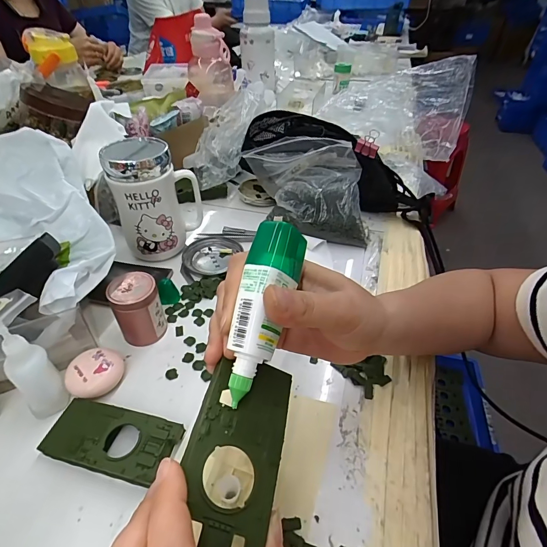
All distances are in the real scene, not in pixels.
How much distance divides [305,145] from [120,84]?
3.194ft

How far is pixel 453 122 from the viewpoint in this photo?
0.63 m

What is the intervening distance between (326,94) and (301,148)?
646 mm

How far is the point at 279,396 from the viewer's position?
7.90 inches

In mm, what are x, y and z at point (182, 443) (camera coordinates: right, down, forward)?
(-74, 138, 284)

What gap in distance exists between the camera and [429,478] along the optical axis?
0.883 ft

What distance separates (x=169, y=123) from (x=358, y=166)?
0.33 meters

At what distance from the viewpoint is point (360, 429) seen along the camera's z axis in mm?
298

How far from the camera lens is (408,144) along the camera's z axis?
66.8 centimetres

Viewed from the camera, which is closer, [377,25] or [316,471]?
[316,471]

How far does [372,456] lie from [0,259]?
14.57 inches

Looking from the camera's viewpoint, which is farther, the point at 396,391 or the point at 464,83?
the point at 464,83

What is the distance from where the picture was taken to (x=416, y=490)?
0.26 m

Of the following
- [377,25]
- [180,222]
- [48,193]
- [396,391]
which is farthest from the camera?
[377,25]

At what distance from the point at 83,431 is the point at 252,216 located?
360mm

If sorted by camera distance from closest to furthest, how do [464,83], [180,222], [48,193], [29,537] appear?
[29,537] → [48,193] → [180,222] → [464,83]

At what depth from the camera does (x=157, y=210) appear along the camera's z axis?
41.3 centimetres

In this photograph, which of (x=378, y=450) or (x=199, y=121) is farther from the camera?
(x=199, y=121)

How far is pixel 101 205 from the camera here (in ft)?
1.66

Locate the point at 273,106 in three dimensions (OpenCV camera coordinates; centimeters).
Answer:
(0.1, -44.4, 92.5)

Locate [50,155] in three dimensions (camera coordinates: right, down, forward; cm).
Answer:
(-24.8, -13.2, 38.8)

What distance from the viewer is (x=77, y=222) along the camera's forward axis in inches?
14.04

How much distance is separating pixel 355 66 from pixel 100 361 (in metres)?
1.28
